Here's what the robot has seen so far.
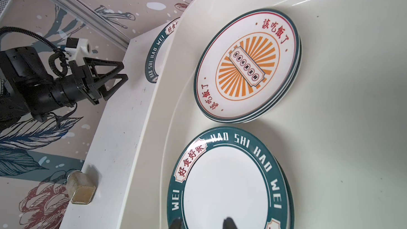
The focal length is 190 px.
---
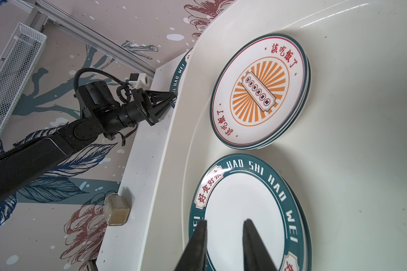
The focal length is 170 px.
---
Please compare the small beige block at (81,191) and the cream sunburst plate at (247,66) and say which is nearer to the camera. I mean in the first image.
the cream sunburst plate

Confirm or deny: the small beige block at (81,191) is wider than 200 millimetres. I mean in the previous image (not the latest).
no

